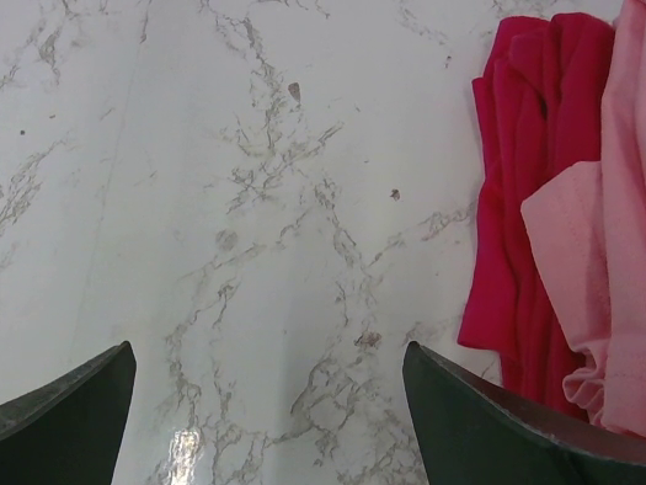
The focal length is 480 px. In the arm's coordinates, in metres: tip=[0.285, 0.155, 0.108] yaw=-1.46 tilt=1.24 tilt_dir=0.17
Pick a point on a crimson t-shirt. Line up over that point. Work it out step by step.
Crimson t-shirt: at (507, 229)
Going straight down, the gripper lands at: (302, 401)
Gap right in the image ≈ 0.103 m
Gap up in the image ≈ 0.073 m
Image right, in the arm's axes = (cos(yaw), sin(yaw)) = (cos(-1.46), sin(-1.46)) = (0.111, -0.994)
Image up, in the arm's axes = (-sin(yaw), cos(yaw)) = (0.994, 0.111)
Move = gap right × image right + gap up × image up = 0.103 × (0.111, -0.994) + 0.073 × (0.994, 0.111) = (0.084, -0.094) m
New position = tip + move = (0.285, 0.155) + (0.084, -0.094) = (0.369, 0.061) m
Length of the move = √(0.084² + (-0.094)²) = 0.126 m
Lined up before moving (within 0.02 m)? 0.126 ≥ 0.02, so no
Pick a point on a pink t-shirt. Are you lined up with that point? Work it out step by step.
Pink t-shirt: at (620, 241)
Going straight down, the gripper lands at: (302, 401)
Gap right in the image ≈ 0.122 m
Gap up in the image ≈ 0.041 m
Image right, in the arm's axes = (cos(yaw), sin(yaw)) = (cos(-1.46), sin(-1.46)) = (0.111, -0.994)
Image up, in the arm's axes = (-sin(yaw), cos(yaw)) = (0.994, 0.111)
Move = gap right × image right + gap up × image up = 0.122 × (0.111, -0.994) + 0.041 × (0.994, 0.111) = (0.054, -0.117) m
New position = tip + move = (0.285, 0.155) + (0.054, -0.117) = (0.339, 0.038) m
Length of the move = √(0.054² + (-0.117)²) = 0.129 m
Lined up (within 0.02 m)? 0.129 ≥ 0.02, so no
